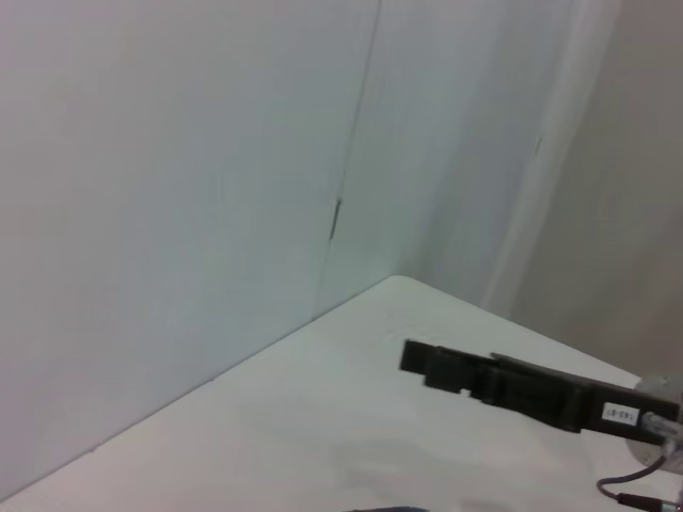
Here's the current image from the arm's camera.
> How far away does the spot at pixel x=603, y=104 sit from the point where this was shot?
Approx. 137.2cm.
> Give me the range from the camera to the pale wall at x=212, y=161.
Approx. 46.5cm.
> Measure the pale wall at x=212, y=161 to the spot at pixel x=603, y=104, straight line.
Approx. 114.3cm.
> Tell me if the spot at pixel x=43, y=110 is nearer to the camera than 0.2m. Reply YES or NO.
NO.
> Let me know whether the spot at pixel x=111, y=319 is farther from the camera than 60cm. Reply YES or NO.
NO.
